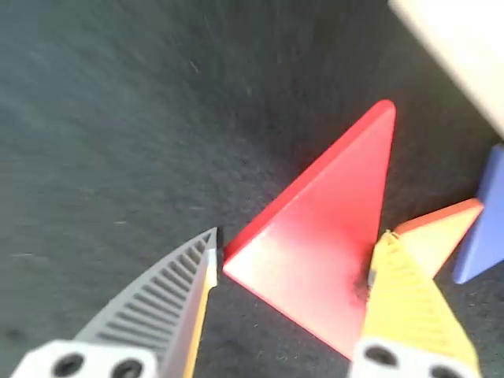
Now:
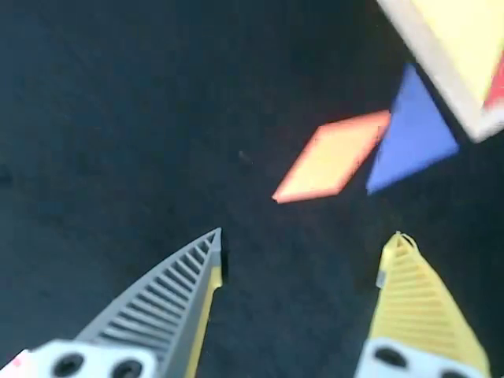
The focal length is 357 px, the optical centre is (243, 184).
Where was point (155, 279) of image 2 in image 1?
on the gripper
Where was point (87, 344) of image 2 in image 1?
on the gripper
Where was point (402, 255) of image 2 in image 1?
on the gripper
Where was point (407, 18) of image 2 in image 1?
[495, 82]
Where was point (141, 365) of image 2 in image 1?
on the gripper
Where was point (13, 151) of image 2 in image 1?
out of view
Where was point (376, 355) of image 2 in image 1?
on the gripper
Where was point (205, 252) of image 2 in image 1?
on the gripper
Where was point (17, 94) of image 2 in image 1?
out of view
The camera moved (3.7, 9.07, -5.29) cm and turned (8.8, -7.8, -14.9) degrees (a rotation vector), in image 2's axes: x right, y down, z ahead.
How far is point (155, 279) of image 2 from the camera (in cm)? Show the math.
Same point in image 1: it moves with the camera, so can't triangulate
Depth ≈ 9.9 cm
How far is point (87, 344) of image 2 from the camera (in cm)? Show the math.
Same point in image 1: it moves with the camera, so can't triangulate
Depth ≈ 7.4 cm
